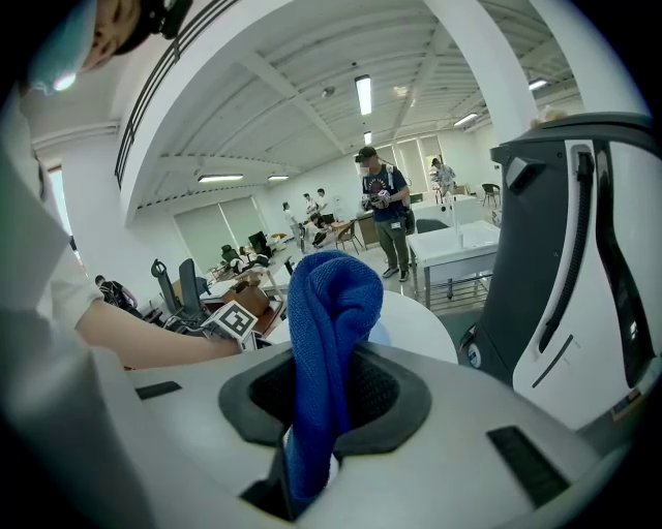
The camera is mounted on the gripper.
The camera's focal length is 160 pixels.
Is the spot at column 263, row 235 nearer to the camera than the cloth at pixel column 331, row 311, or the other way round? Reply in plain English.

Of the cloth at pixel column 331, row 311 and the spot at column 263, row 235, the shallower in depth is the cloth at pixel column 331, row 311.

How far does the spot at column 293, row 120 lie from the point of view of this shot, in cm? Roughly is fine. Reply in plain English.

Looking through the camera, the spot at column 293, row 120 is about 224 centimetres away.

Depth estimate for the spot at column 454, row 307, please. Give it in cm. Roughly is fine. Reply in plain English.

The depth of the spot at column 454, row 307 is 104 centimetres.

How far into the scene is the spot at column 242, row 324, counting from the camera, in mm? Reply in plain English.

From the viewpoint of this photo, the spot at column 242, row 324 is 258 millimetres away.

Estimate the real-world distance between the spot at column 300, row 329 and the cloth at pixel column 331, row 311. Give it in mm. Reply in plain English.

The straight-line distance between the spot at column 300, row 329 and the cloth at pixel column 331, row 311 is 22 millimetres.

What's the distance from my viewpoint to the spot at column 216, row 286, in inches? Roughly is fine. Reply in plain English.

The spot at column 216, row 286 sits 74 inches from the camera.

